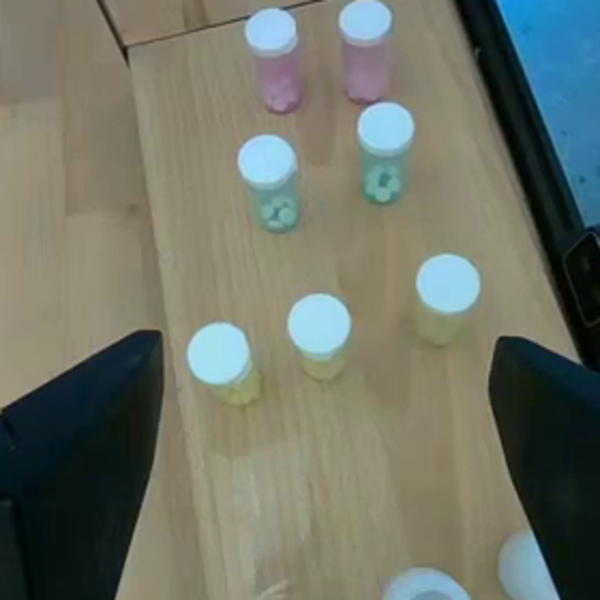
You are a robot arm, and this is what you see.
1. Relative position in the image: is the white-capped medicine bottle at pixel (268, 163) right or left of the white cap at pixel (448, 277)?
left
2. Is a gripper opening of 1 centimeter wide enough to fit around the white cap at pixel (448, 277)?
nope
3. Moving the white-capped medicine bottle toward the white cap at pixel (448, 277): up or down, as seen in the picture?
down
